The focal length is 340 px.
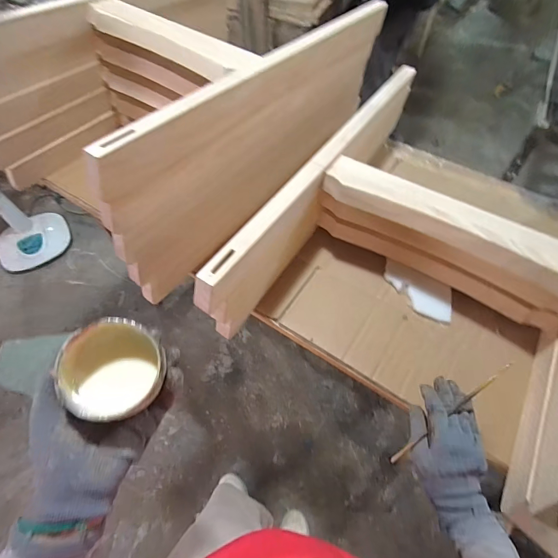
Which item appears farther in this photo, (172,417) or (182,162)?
(172,417)

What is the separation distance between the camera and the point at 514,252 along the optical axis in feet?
1.62

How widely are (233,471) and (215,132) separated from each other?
1.14 metres

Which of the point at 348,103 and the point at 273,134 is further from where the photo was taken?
the point at 348,103

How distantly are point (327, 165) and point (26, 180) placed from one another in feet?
2.42

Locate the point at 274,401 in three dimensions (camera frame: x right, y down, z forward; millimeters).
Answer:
(-19, 478, 1320)

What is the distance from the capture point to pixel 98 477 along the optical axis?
0.27 metres

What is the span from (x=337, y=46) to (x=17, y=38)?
0.64 m

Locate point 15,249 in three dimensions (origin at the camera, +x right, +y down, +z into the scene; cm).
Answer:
(-132.9, -15.0, 170.2)

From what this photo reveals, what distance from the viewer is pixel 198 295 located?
47.1cm

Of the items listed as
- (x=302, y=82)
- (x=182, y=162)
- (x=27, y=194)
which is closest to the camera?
(x=182, y=162)

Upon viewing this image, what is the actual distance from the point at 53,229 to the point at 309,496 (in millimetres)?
1763

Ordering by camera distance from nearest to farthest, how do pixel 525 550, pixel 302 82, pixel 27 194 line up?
1. pixel 302 82
2. pixel 525 550
3. pixel 27 194

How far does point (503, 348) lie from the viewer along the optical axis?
0.59 meters

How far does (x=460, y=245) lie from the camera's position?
556mm

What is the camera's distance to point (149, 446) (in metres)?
1.25

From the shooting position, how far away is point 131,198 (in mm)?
479

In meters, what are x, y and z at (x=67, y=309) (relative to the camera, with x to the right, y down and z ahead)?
(-0.998, 0.142, 1.593)

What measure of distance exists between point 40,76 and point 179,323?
95.3 centimetres

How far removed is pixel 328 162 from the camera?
596mm

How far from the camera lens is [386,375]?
1.859ft

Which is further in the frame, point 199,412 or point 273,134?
point 199,412

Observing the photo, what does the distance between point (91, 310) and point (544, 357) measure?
1.68 metres
